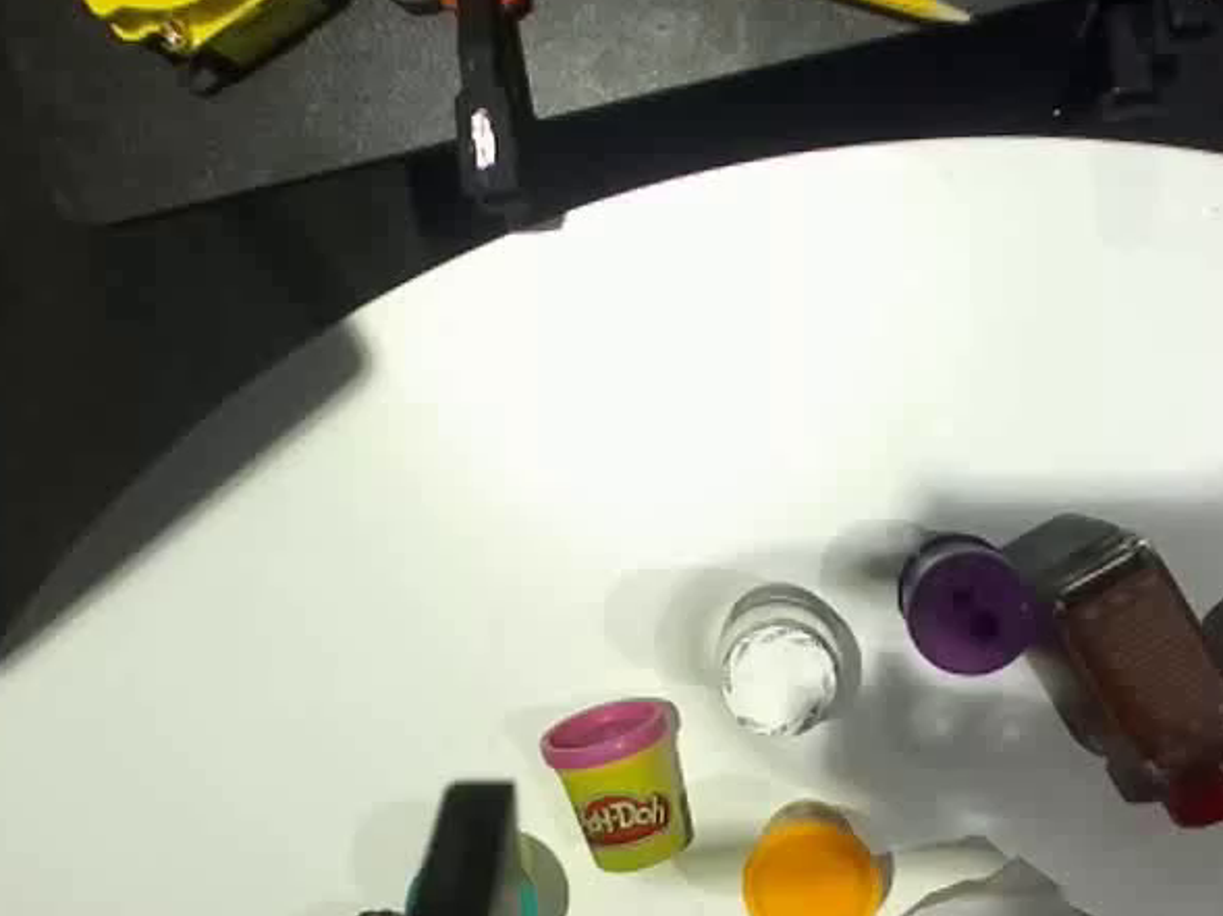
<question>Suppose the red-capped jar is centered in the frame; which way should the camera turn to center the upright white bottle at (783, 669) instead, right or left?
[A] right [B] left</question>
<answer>B</answer>
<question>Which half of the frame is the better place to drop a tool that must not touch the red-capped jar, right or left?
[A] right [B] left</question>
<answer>B</answer>
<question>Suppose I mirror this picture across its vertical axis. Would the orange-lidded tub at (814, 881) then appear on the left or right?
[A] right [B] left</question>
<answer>B</answer>
